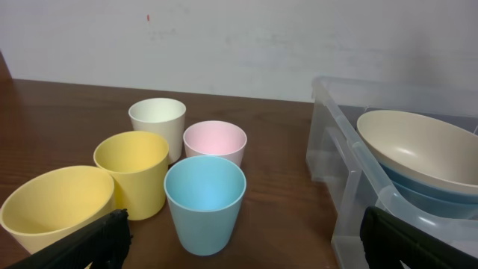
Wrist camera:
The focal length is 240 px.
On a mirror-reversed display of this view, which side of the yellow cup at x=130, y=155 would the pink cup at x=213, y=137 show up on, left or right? Left.
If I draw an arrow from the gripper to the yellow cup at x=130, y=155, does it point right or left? Left.
